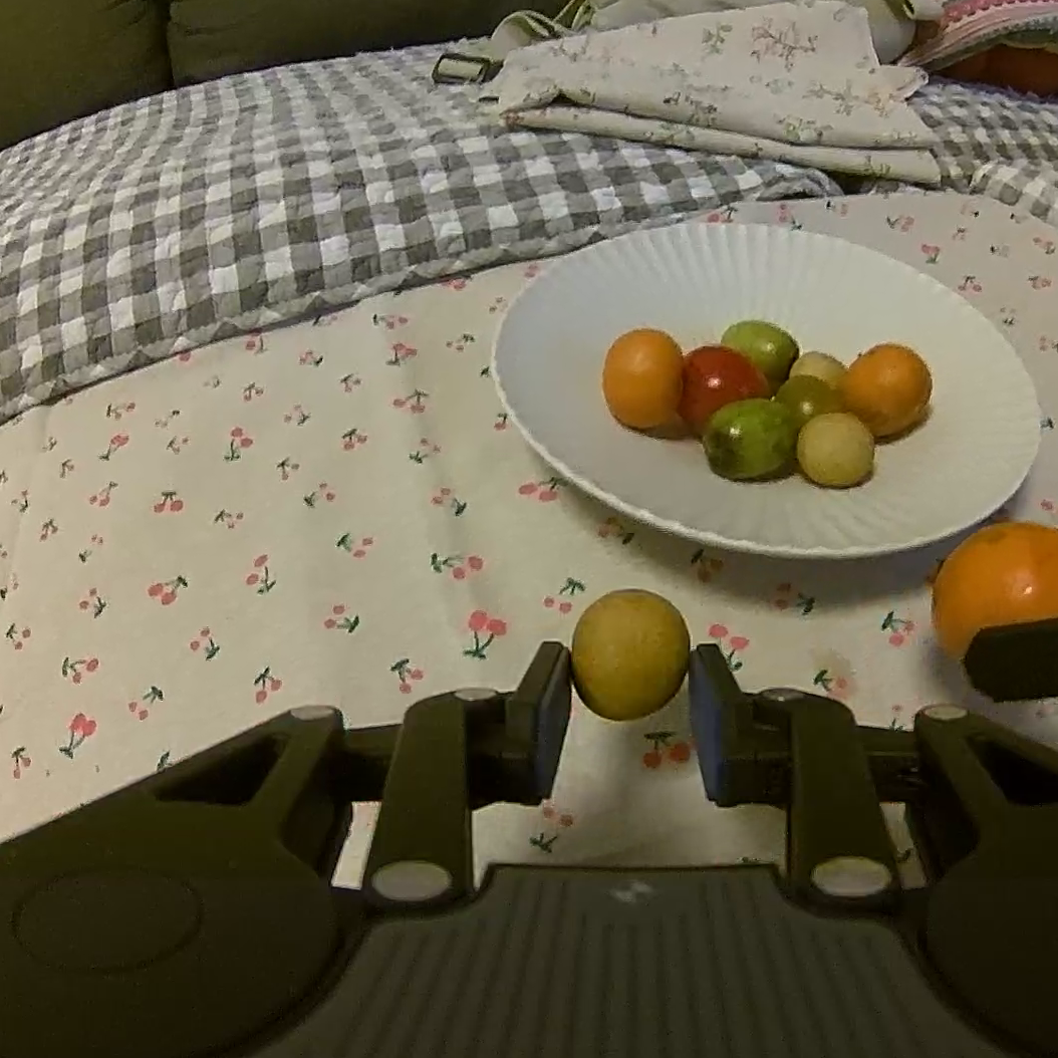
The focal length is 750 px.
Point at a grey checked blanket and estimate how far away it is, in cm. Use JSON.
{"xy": [240, 203], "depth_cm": 35.6}
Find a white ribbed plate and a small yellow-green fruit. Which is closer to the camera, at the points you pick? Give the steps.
White ribbed plate: pixel (943, 373), depth ~ 29.8 cm
Small yellow-green fruit: pixel (631, 654), depth ~ 14.6 cm
Compare the depths: 14.6 < 29.8
Closer to the camera: small yellow-green fruit
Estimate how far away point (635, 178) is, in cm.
41.6
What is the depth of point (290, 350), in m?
0.34
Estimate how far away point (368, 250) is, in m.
0.37
